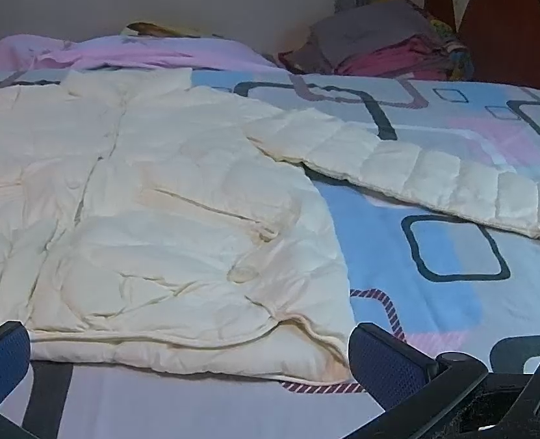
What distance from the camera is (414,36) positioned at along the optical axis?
5.539 ft

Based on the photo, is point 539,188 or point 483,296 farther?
point 539,188

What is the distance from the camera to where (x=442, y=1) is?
2.023m

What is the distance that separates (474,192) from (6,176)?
1.819ft

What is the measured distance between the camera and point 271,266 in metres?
0.390

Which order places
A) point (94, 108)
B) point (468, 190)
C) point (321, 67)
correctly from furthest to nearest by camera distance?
point (321, 67) > point (94, 108) > point (468, 190)

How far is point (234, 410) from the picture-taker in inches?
11.83

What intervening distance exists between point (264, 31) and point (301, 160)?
187.7 cm

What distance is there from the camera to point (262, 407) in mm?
304

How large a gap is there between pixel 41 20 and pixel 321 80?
70.32 inches

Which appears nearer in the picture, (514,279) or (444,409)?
(444,409)

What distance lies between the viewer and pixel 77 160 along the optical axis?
21.22 inches

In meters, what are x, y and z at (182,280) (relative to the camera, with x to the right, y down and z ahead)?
(-0.066, 0.047, 0.370)

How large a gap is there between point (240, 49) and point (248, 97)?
48.2 cm

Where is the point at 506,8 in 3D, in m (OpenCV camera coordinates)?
(0.906, -0.765, 1.541)

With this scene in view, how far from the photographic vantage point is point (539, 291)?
0.428m

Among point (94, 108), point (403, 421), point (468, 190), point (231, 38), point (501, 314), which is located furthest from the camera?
point (231, 38)

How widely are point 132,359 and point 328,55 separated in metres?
1.742

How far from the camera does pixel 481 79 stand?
174.9 cm

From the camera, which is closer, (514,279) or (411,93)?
(514,279)

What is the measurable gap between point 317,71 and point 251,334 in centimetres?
168.6

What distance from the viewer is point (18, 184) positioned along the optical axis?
496 mm

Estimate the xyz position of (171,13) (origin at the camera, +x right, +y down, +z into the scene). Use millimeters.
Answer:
(-448, -983, 2152)
